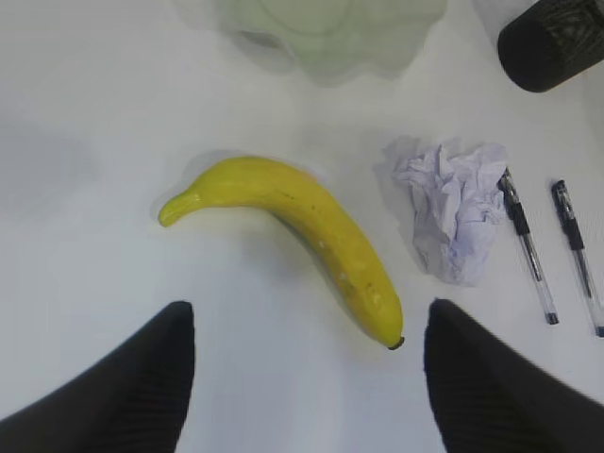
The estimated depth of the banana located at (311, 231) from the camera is 32 cm.
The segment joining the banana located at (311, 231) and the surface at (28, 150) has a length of 19 cm.
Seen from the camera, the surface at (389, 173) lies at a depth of 39 cm.
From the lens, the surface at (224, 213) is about 33 cm away.
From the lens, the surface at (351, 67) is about 40 cm away.
